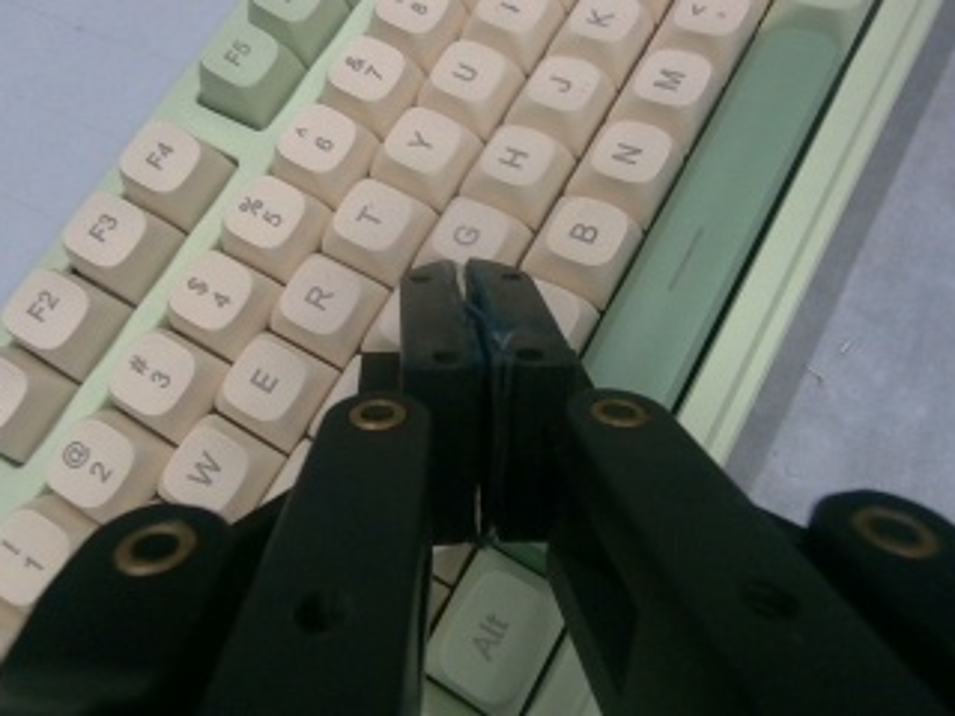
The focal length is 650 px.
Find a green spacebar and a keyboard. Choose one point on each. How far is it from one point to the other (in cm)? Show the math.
Green spacebar: at (652, 335), depth ~ 11.1 cm
Keyboard: at (619, 144), depth ~ 12.3 cm
Offset across the image ~ 3.7 cm
Depth offset = 12.3 - 11.1 = 1.2 cm
Straight-line distance = sqrt(offset across the image**2 + depth offset**2) = sqrt(3.7**2 + 1.2**2) = 3.9 cm
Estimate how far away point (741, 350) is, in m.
0.115
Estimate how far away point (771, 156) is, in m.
0.118
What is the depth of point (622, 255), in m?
0.117
